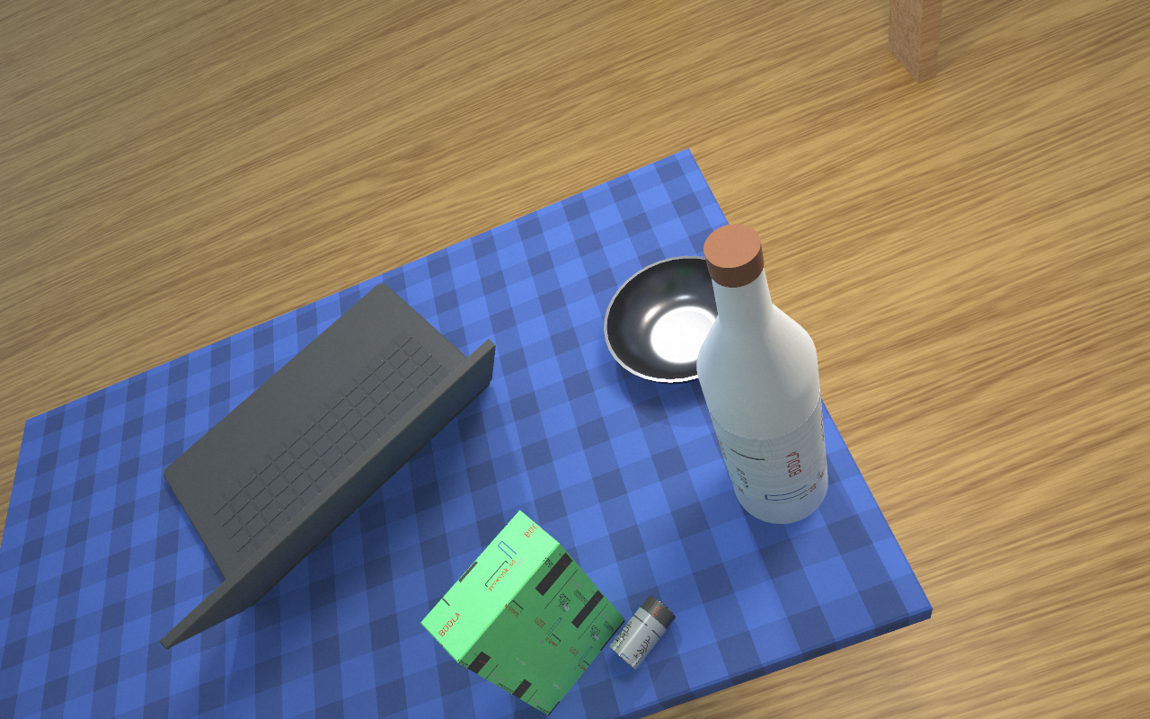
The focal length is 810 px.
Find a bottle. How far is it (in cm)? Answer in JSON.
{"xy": [761, 386], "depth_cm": 48.9}
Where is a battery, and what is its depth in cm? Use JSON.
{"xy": [642, 632], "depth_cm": 60.9}
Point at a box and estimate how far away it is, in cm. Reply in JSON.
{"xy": [525, 616], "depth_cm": 51.6}
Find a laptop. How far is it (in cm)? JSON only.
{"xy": [316, 445], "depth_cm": 81.5}
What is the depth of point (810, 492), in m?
0.615
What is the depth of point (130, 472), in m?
0.888
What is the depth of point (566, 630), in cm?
57.1
